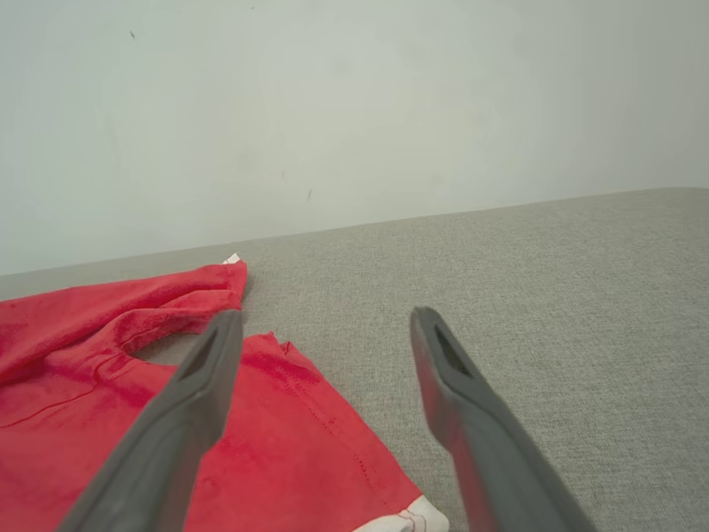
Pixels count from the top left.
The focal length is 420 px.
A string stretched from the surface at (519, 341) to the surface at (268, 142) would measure 47.9 cm.
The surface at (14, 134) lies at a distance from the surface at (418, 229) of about 63.6 cm.
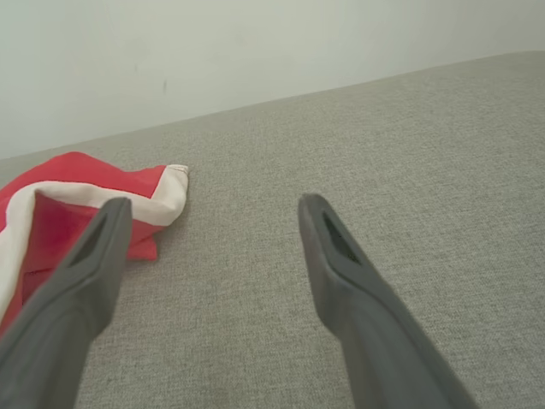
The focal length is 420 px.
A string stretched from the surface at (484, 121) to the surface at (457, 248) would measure 15.2 cm.
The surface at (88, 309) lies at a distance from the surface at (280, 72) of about 57.1 cm.
